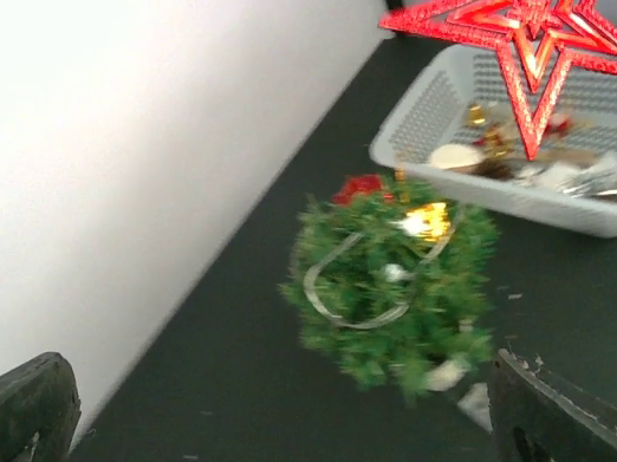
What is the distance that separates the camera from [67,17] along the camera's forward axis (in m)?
0.551

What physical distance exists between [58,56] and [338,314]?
473 millimetres

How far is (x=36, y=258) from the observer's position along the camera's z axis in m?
0.599

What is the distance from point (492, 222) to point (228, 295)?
16.35 inches

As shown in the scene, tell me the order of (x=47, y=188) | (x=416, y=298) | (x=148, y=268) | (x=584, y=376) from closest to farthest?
(x=416, y=298) < (x=584, y=376) < (x=47, y=188) < (x=148, y=268)

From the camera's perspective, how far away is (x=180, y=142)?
0.718 meters

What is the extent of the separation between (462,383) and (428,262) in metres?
0.244

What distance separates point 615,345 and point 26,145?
0.708 m

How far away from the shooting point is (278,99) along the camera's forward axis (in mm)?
848

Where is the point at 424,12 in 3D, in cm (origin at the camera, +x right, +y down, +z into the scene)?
(3.5, -6.7, 14.1)

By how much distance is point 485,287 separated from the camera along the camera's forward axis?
1.951ft

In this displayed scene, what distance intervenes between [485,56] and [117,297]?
26.69 inches

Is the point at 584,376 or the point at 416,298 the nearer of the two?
the point at 416,298

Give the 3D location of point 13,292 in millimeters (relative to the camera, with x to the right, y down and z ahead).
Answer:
(-389, 81, 588)

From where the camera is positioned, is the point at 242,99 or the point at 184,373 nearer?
the point at 184,373

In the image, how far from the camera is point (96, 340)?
697 millimetres

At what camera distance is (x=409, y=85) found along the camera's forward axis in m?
0.896

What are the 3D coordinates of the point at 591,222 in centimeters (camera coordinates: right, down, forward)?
(32.1, -1.0, 54.3)

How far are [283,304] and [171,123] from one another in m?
0.324

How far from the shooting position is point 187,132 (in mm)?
723

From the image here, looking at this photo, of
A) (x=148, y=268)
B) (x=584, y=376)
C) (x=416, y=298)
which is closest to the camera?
(x=416, y=298)

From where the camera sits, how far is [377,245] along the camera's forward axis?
0.359 m
